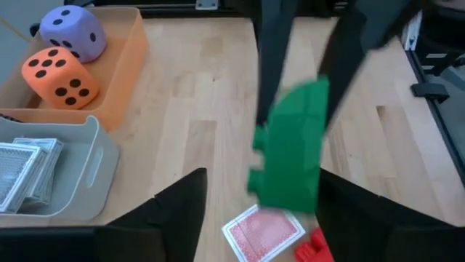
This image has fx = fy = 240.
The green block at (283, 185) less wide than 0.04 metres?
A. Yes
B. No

A.

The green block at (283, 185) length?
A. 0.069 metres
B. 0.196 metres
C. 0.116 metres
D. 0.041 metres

D.

